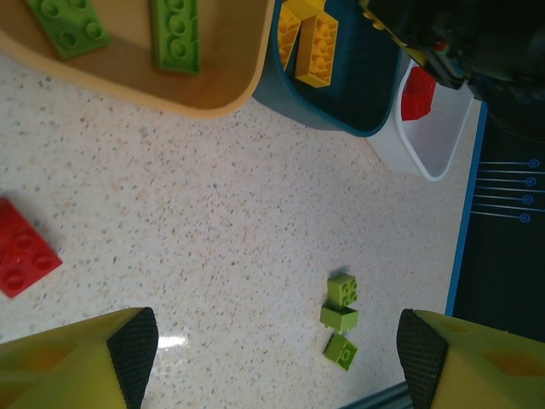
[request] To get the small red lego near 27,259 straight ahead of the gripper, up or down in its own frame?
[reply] down
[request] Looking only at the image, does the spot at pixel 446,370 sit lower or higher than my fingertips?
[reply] lower
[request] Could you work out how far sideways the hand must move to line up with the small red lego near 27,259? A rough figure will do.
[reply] left by 14 centimetres
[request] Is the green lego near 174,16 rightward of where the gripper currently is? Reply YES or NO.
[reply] NO
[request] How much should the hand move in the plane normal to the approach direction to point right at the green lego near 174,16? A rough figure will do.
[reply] left by 7 centimetres; up by 9 centimetres
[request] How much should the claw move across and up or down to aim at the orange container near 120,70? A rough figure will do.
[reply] left by 11 centimetres; up by 5 centimetres
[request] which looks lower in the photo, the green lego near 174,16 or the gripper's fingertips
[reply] the gripper's fingertips
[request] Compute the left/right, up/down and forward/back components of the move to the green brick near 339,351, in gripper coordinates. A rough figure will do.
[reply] right by 8 centimetres; down by 27 centimetres; forward by 21 centimetres
